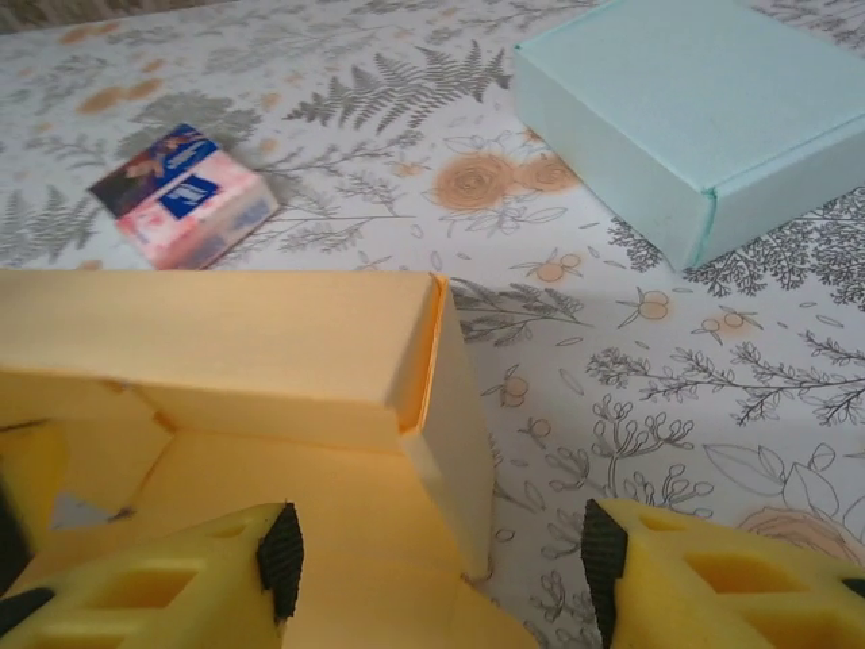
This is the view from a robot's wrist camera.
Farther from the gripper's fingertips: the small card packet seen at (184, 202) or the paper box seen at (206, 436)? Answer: small card packet
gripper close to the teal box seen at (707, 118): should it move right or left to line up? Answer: right
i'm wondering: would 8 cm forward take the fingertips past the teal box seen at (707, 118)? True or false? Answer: False
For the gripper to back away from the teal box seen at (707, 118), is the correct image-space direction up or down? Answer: down
